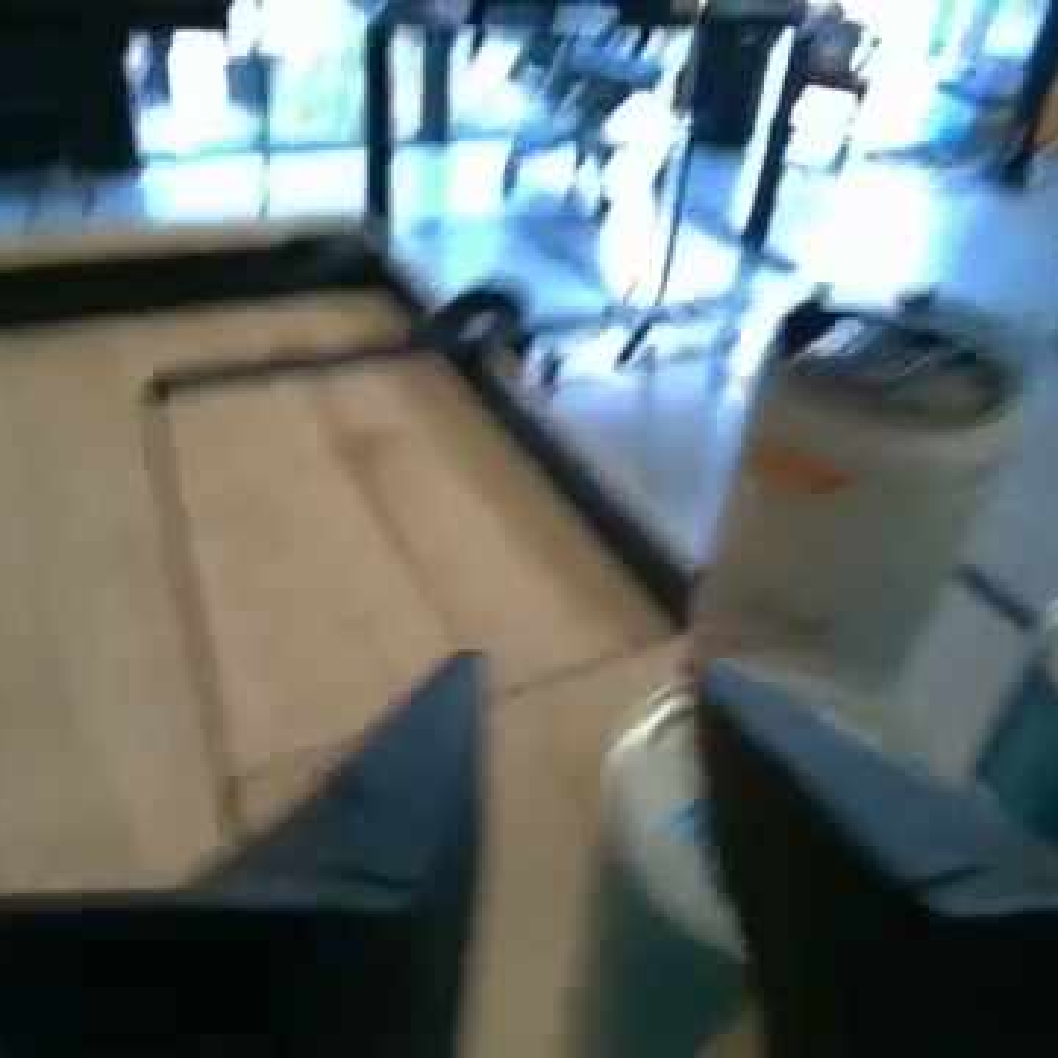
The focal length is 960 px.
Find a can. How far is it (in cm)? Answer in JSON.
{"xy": [880, 424], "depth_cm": 18.6}
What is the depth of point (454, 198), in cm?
359.4
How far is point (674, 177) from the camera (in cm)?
349.8
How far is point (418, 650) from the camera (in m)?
0.41
